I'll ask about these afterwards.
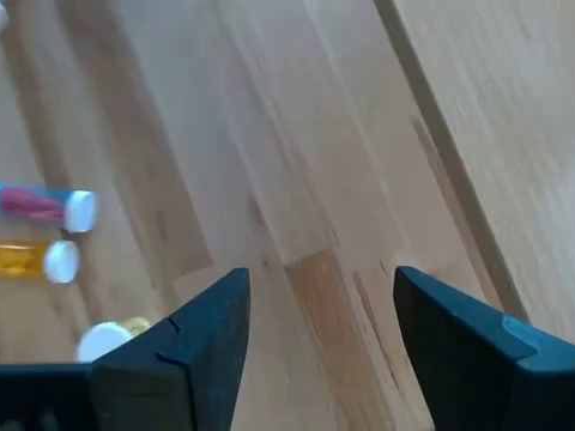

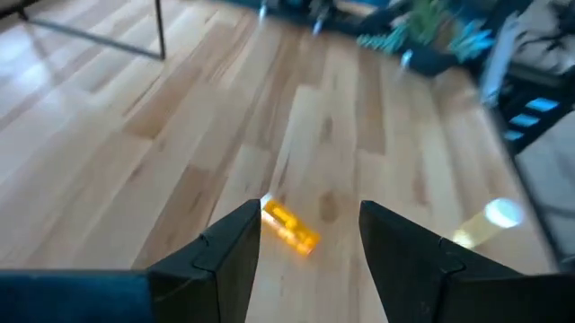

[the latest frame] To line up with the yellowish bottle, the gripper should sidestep right.
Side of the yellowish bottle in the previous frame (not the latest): left.
